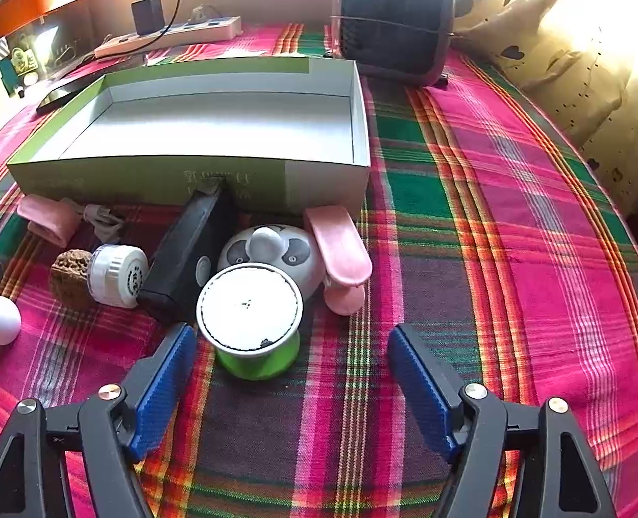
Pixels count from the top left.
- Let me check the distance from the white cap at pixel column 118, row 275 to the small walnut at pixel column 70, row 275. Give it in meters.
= 0.030
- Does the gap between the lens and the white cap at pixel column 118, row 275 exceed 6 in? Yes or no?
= No
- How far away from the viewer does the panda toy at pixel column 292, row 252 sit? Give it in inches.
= 4.8
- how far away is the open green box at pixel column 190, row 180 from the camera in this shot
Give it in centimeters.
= 14.3
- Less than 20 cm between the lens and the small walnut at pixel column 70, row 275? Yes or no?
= Yes
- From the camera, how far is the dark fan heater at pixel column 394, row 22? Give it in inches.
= 8.7
